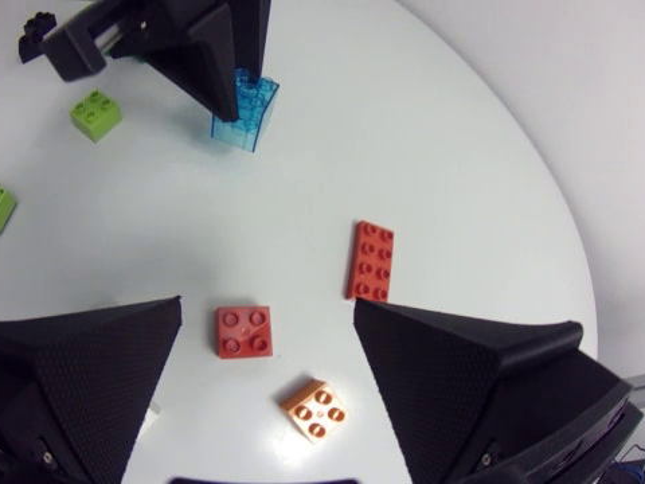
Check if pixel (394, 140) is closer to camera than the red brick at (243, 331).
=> No.
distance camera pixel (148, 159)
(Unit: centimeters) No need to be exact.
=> ~19 cm.
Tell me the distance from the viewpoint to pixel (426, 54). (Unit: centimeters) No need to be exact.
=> ~42 cm.
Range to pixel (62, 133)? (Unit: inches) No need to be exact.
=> ~7 in.
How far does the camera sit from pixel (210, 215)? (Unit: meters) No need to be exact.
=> ~0.20 m.
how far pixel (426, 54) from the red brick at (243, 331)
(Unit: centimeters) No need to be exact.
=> ~49 cm.
